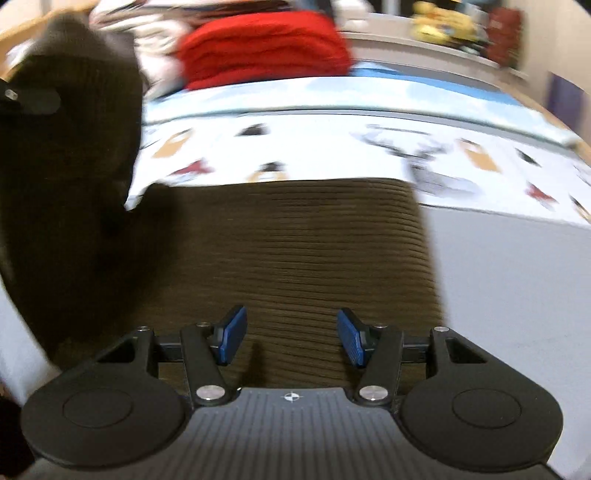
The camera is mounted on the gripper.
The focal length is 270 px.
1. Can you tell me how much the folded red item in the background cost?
I can't tell its price from what I see.
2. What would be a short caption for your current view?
Gripper facing dark ribbed fabric
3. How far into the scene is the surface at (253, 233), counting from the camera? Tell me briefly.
Its depth is about 232 mm.
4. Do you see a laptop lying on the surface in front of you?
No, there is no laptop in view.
